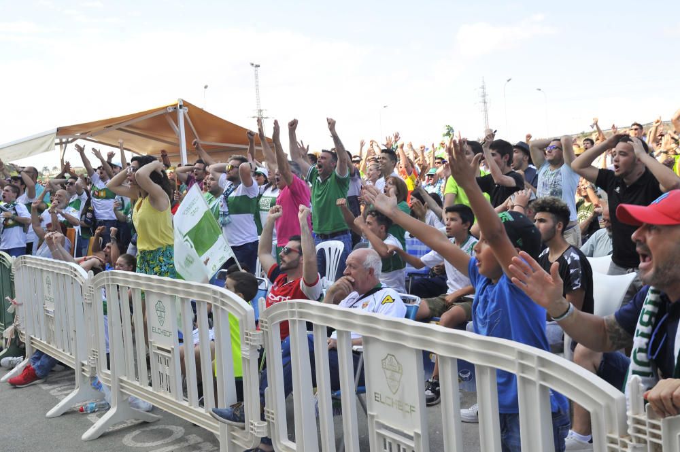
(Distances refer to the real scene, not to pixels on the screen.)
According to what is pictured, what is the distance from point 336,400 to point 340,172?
4.41m

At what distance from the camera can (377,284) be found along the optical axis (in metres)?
5.10

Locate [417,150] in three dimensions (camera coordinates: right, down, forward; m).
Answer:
(1.85, -1.81, 16.36)

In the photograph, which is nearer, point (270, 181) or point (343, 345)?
point (343, 345)

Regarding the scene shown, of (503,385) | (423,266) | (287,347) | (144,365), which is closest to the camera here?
(503,385)

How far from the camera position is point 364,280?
16.4 ft

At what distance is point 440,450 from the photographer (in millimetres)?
4395

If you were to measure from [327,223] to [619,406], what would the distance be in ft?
20.9

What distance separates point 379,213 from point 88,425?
132 inches

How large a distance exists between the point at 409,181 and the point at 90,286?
8.12 m

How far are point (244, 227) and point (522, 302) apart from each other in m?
6.19

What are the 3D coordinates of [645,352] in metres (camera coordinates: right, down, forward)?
(1.15, 0.48, 2.56)

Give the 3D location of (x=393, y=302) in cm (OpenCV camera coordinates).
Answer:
(38, 54, 482)

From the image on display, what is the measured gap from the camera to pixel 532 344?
136 inches

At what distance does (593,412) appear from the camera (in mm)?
2105

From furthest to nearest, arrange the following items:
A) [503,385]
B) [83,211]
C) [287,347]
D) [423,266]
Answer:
[83,211] → [423,266] → [287,347] → [503,385]

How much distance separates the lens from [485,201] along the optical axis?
3.25 metres

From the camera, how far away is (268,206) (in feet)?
29.8

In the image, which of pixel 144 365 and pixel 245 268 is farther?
pixel 245 268

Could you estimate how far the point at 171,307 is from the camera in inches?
194

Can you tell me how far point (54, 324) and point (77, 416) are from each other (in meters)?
1.23

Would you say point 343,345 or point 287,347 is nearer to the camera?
point 343,345

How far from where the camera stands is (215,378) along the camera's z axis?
16.1ft
